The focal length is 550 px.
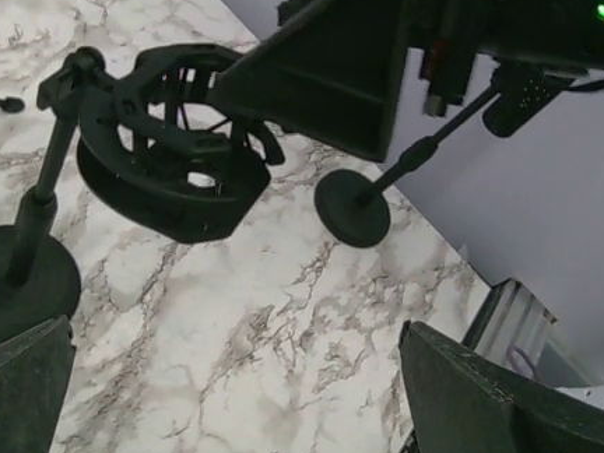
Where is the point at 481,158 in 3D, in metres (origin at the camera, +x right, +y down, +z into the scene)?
(0.236, -0.089, 0.753)

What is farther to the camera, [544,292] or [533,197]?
[544,292]

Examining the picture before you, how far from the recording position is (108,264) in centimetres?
50.8

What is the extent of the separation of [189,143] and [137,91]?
34 millimetres

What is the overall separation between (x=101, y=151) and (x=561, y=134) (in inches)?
24.24

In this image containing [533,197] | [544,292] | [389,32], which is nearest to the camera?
[389,32]

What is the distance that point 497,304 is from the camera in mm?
784

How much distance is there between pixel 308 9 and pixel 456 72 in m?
0.060

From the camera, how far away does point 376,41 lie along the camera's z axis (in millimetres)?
204

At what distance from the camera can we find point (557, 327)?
0.820m

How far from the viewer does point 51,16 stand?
616mm

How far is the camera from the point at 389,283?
693 mm

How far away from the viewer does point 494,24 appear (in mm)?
209

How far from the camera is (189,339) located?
515 mm

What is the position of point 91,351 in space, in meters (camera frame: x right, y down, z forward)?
(-0.185, 0.110, 0.461)

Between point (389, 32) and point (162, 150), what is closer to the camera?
point (389, 32)

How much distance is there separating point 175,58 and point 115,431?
1.075 feet
